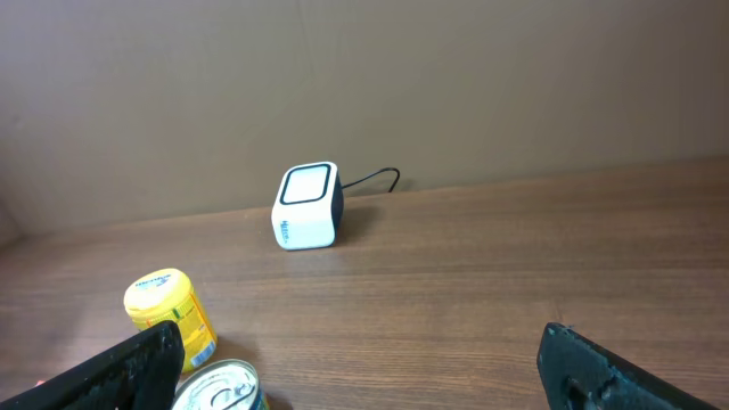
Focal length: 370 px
- required end effector move to reach the tin can at [221, 387] (centimetres; count right and up and forward as positive): [-11.3, -18.6, +13.4]
- the white barcode scanner at [310, 198] range from camera (centimetres): 52.6
- Euclidean distance to the yellow jar at [161, 297] from fingertips (centimetres): 30.2
